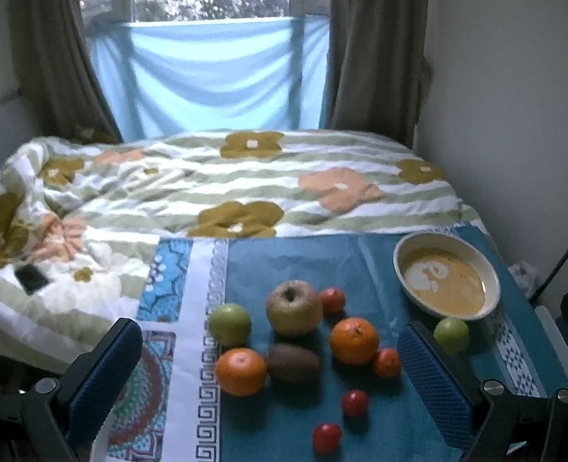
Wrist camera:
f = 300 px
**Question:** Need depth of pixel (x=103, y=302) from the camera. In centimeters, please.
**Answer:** 61.0

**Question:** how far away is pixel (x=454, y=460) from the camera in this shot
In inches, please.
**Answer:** 9.2

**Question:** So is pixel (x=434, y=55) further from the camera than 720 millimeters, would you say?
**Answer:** yes

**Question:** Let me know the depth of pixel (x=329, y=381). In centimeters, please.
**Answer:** 33.1

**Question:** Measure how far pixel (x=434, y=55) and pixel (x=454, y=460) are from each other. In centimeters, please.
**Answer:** 163.1

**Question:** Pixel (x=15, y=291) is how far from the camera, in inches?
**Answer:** 22.5

